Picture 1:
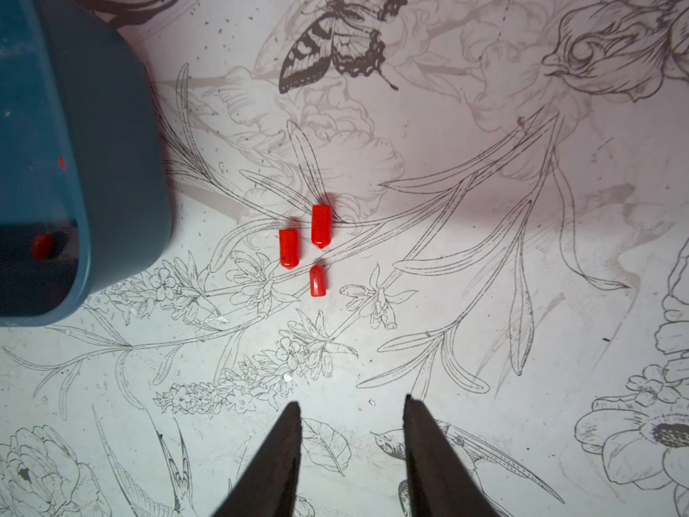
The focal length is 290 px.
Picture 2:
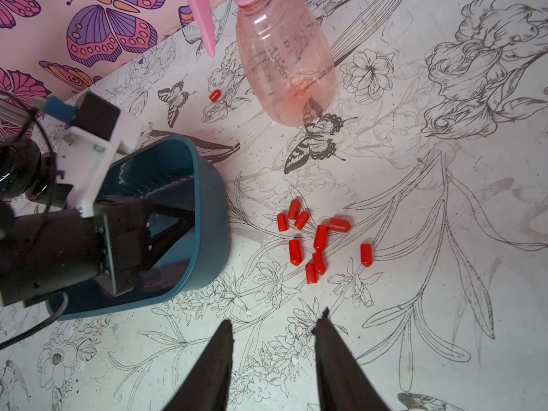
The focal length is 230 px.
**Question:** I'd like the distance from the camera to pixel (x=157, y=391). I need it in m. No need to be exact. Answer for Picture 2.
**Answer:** 0.26 m

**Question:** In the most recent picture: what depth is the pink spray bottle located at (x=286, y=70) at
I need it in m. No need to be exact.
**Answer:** 0.20 m

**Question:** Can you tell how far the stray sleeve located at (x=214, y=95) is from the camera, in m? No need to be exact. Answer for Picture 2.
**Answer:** 0.34 m

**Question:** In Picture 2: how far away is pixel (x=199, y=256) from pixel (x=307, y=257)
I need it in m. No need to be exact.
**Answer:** 0.10 m

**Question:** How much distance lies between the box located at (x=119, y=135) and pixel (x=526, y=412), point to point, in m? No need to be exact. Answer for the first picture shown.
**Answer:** 0.27 m

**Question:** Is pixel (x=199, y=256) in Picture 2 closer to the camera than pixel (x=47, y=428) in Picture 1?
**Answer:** yes

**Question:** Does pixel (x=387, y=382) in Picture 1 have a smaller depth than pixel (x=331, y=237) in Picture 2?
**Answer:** yes

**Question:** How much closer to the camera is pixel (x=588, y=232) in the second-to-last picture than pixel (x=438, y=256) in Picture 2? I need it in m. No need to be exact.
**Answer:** 0.04 m

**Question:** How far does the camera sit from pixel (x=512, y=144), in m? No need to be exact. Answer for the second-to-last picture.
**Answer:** 0.15 m

